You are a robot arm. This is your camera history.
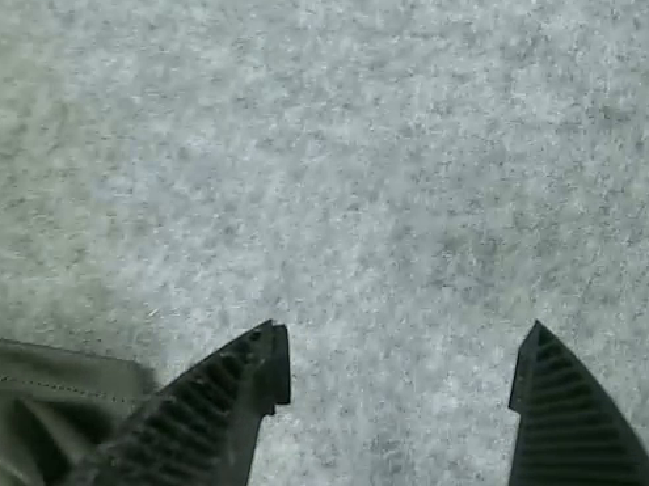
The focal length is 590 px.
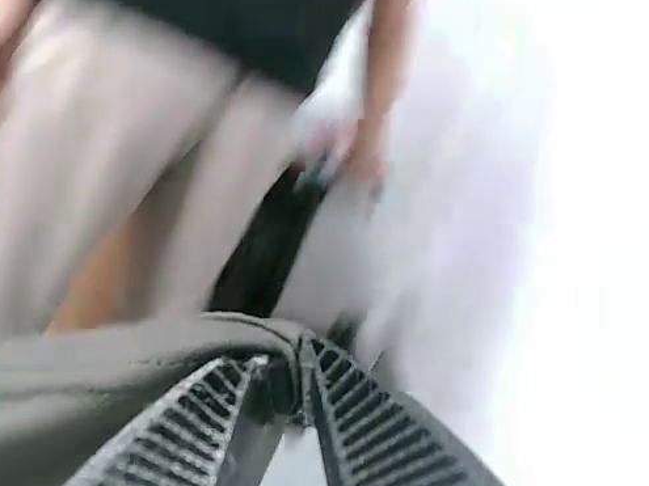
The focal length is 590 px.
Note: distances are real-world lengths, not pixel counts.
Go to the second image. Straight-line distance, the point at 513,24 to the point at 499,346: 627 millimetres.
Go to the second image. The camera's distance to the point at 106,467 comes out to 88 millimetres.
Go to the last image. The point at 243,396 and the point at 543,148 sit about 947 millimetres from each other.
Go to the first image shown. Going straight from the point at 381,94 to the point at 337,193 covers 32 millimetres.
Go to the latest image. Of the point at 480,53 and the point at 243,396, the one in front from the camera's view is the point at 243,396.
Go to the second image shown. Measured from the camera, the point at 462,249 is 1081 millimetres away.
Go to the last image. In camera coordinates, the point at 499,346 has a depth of 897 millimetres.
